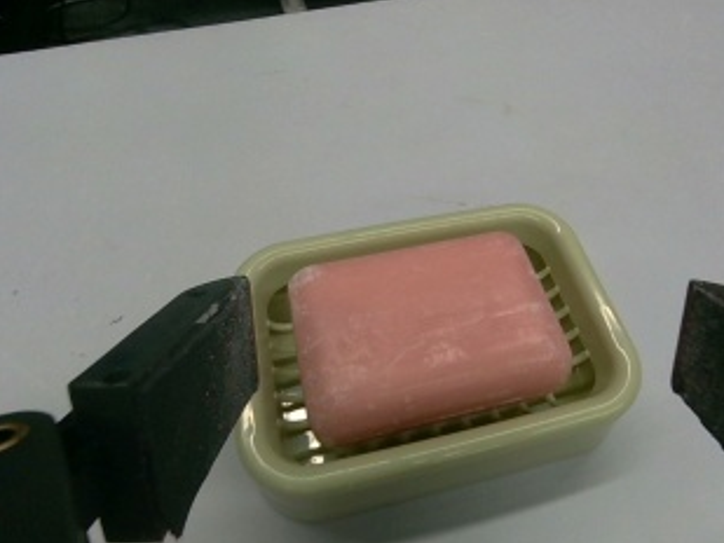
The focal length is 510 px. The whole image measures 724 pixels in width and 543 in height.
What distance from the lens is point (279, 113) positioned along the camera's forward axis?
0.265 metres

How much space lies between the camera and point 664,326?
18.9 cm

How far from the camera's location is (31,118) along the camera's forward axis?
267 mm

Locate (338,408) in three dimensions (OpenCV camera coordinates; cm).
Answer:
(-0.6, 3.6, 13.5)

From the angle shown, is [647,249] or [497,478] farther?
[647,249]

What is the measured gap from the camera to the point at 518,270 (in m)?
0.151

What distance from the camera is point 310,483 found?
0.135 metres

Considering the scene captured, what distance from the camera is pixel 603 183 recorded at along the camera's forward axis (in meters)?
0.232

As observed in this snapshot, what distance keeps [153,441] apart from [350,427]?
0.253 ft

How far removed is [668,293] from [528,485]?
3.99 inches

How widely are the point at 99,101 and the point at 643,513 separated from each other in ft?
0.992

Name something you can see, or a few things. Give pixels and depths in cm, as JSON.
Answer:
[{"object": "soap dish", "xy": [434, 459], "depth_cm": 13.7}]

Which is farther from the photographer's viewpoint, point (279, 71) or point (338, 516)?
point (279, 71)

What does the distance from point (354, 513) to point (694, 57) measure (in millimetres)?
316

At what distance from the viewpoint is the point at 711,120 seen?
0.254 meters

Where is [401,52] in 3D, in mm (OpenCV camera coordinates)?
(24, -127, 292)

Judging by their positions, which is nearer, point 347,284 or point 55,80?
point 347,284

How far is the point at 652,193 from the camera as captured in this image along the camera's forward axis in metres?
0.227
